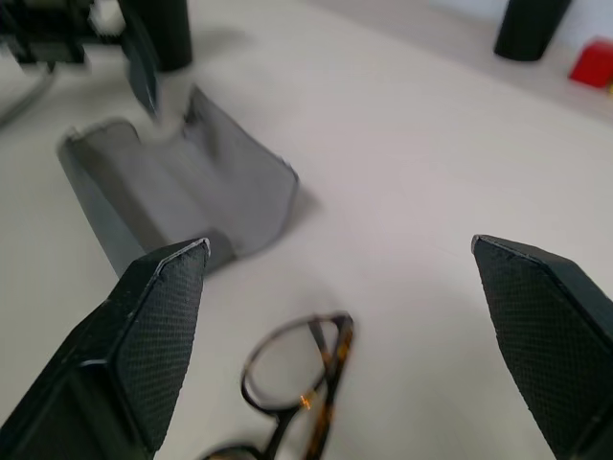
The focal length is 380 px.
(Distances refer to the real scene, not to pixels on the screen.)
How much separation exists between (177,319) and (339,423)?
0.372ft

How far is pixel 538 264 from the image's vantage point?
0.073 meters

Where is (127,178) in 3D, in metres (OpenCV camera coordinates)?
(-0.130, -0.039, 0.281)

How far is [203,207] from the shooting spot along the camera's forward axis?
26.2 centimetres

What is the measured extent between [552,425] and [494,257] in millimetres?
36

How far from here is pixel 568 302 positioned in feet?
0.211

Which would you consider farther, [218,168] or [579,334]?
[218,168]

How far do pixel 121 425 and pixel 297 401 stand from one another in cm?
12.1

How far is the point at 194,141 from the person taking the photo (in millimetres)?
312

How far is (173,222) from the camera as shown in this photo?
25.1 centimetres

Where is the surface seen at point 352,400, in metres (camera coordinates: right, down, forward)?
(0.023, 0.076, 0.168)

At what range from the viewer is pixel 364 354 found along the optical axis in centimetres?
18.4

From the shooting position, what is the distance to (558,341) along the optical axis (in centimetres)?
6.6

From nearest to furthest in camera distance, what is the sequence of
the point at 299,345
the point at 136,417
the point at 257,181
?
the point at 136,417, the point at 299,345, the point at 257,181

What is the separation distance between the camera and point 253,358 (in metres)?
0.183

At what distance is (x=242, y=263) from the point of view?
226 millimetres

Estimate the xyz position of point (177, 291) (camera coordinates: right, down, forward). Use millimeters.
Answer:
(-26, 13, 79)

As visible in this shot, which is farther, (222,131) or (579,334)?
(222,131)

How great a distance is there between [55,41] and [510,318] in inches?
13.57

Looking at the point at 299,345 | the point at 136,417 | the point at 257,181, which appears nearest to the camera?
the point at 136,417

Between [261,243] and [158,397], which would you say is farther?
[261,243]

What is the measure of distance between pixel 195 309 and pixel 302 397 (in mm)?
101
